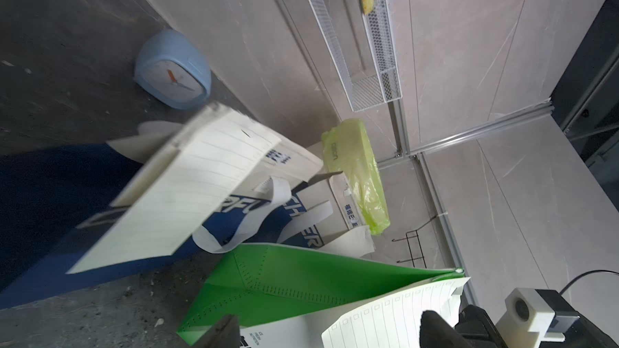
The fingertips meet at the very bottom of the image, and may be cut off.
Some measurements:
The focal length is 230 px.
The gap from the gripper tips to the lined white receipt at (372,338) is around 0.128 meters.
